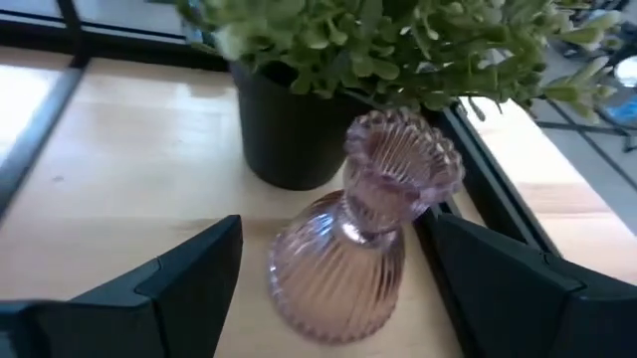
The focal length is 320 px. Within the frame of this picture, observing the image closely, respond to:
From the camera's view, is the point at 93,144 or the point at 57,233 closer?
the point at 57,233

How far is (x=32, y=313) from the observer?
3.4 centimetres

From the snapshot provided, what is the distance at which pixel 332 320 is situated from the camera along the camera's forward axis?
13.7cm

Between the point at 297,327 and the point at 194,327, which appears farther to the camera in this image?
the point at 297,327

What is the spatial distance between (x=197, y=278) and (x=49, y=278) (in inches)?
4.43

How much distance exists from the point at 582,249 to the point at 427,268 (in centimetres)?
12.5

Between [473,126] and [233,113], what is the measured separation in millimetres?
192

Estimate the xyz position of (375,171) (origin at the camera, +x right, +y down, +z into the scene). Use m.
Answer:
(0.018, -0.002, 0.101)

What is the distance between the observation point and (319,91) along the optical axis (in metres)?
0.14

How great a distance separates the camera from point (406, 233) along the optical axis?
0.19 m

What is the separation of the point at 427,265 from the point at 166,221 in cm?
14.3

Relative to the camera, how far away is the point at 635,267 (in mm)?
216

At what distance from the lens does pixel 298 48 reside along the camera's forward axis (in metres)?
0.12

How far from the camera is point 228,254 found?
9.1cm

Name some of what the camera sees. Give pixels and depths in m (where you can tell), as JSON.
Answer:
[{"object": "pink glass holder", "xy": [359, 239]}, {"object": "plant pot", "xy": [289, 129], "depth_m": 0.163}]

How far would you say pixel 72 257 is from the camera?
146 millimetres

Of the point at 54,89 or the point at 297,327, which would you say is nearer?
the point at 297,327

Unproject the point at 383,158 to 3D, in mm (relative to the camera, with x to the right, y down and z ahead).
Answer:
(25, -8, 121)
